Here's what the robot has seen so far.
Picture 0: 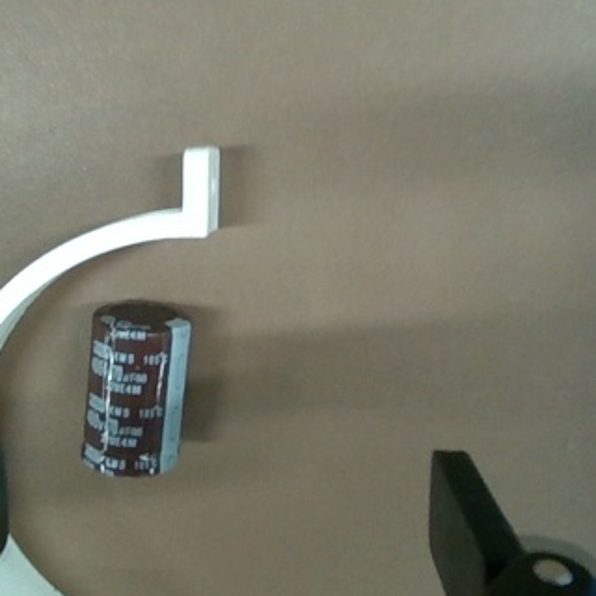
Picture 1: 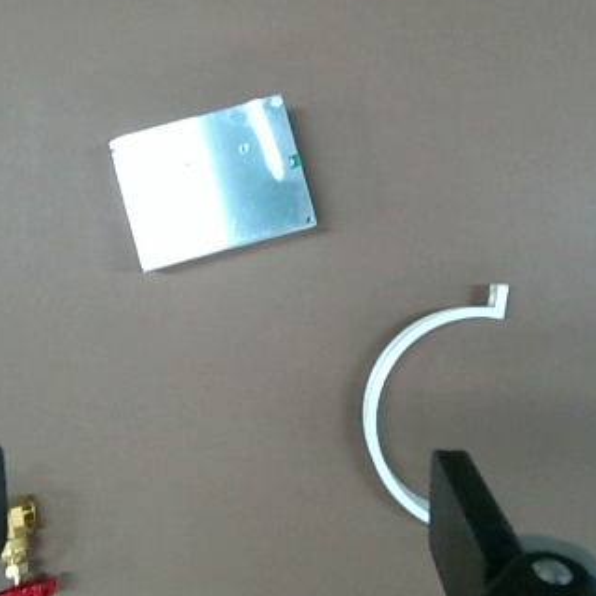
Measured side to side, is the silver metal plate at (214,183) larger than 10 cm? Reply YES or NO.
YES

